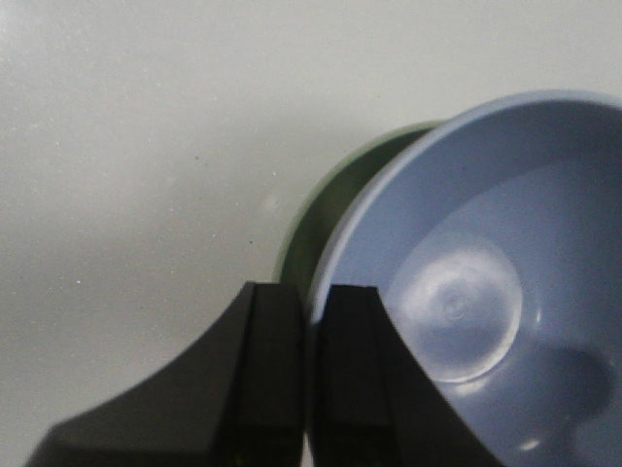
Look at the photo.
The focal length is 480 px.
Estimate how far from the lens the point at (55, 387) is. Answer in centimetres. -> 20.1 centimetres
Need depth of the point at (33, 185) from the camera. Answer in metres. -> 0.197 metres
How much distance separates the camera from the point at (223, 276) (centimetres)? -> 21.2 centimetres
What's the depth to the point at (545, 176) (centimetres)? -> 15.3 centimetres
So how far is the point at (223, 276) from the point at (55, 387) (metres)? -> 0.082 metres
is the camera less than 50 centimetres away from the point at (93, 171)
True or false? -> true
